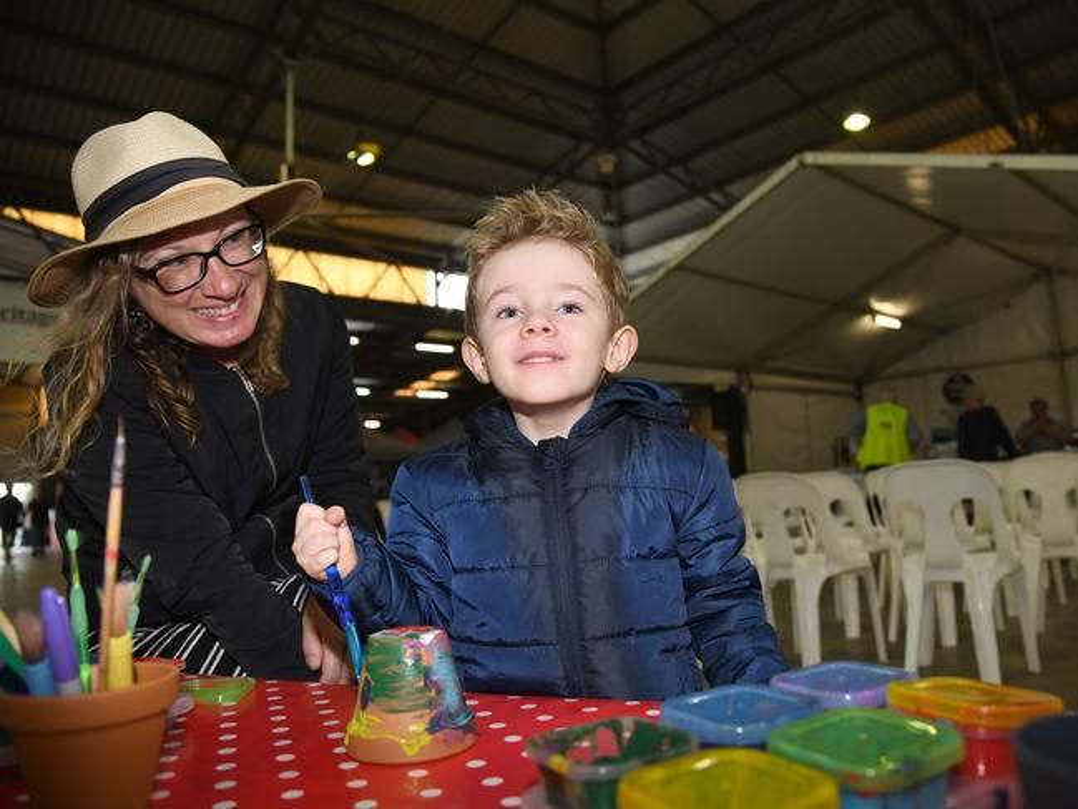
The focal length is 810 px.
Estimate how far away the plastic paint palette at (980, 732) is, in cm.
52.9
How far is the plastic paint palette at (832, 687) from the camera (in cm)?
63.4
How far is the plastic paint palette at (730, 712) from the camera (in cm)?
56.9
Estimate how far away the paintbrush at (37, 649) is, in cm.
59.2
